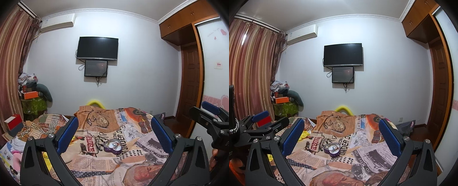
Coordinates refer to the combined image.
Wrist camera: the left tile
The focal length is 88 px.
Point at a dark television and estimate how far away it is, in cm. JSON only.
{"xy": [97, 48], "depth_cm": 139.5}
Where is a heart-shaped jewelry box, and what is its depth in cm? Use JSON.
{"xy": [113, 147], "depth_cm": 40.1}
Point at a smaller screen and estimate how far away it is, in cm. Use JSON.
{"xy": [96, 68], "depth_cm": 145.2}
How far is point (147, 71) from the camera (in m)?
1.69
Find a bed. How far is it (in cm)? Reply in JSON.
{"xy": [100, 164], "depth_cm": 28.7}
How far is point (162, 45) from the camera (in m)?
1.66
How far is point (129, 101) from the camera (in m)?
1.73
